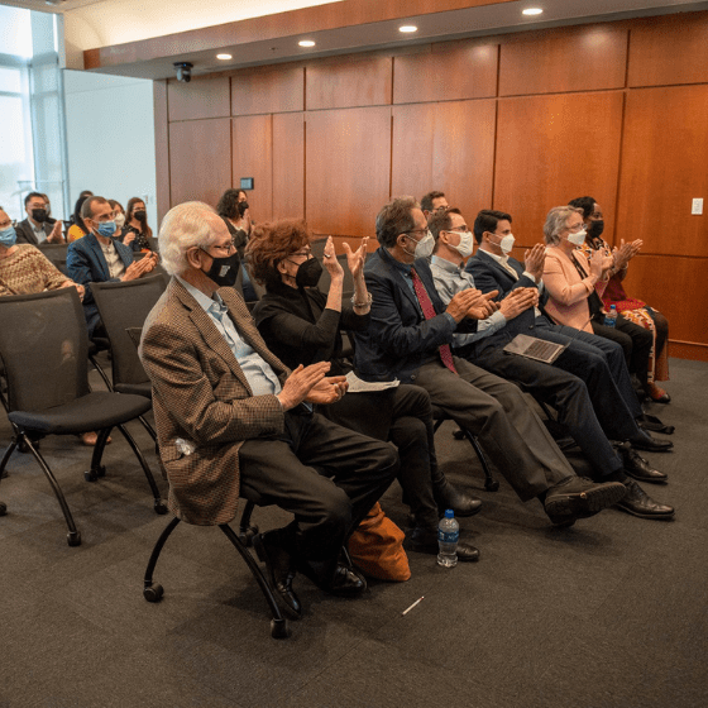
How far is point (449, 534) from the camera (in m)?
2.863
